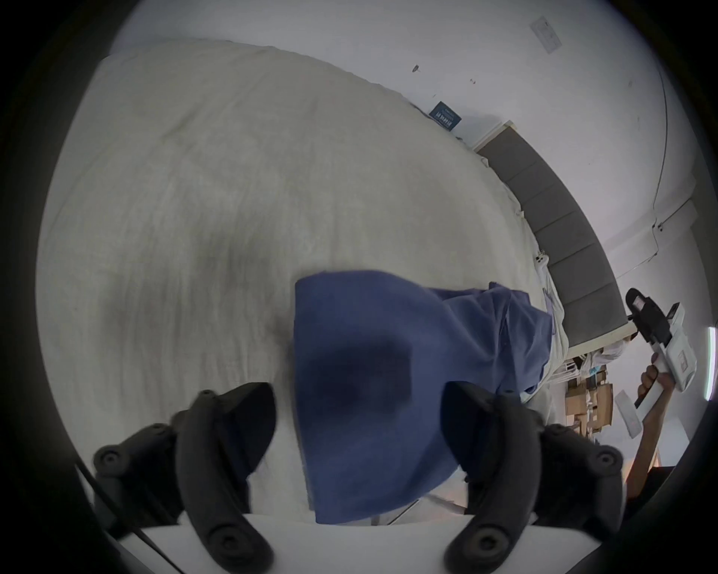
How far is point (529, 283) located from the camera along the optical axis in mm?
466

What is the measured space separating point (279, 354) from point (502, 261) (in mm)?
457

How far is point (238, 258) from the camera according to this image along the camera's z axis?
0.114 meters

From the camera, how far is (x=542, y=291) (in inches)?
21.22

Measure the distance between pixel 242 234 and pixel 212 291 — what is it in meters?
0.043

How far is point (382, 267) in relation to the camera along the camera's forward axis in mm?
180

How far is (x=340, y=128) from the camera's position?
9.39 inches

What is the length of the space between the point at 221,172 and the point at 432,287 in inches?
8.58

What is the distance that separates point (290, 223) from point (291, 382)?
107mm

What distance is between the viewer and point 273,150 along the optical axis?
0.161m

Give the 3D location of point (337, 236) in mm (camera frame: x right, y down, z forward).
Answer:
(-18, -40, 164)

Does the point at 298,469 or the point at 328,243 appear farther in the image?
the point at 328,243

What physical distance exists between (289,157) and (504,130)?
4.259ft

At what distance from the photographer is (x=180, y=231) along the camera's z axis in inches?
3.84

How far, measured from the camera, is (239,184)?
0.431ft

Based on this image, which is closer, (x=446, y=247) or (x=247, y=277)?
(x=247, y=277)

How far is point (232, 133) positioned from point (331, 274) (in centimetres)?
17.2

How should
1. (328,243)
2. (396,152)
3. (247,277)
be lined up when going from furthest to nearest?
1. (396,152)
2. (328,243)
3. (247,277)

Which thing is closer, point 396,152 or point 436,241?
point 436,241

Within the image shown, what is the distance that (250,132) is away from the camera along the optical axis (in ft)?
0.507

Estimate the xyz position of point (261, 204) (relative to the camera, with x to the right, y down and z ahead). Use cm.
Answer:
(-7.1, -6.1, 13.7)

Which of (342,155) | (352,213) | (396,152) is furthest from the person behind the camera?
(396,152)

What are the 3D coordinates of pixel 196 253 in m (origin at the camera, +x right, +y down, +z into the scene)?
(-0.096, -0.020, 0.100)
